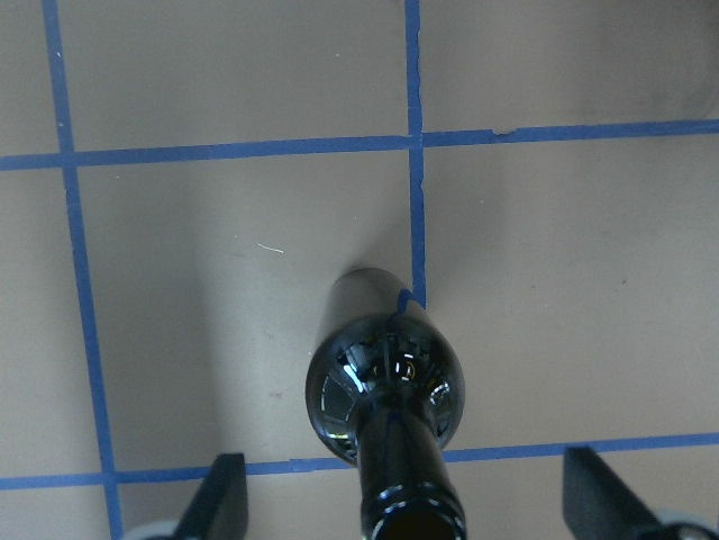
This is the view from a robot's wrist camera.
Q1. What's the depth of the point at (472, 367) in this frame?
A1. 39 cm

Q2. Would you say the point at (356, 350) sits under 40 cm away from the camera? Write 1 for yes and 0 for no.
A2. 1

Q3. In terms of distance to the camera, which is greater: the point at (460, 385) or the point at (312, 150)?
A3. The point at (312, 150)

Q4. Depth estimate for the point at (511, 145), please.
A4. 37 cm

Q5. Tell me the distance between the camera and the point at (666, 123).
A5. 37 cm

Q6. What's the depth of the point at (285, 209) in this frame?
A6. 37 cm

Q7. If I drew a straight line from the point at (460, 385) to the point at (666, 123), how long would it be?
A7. 27 cm

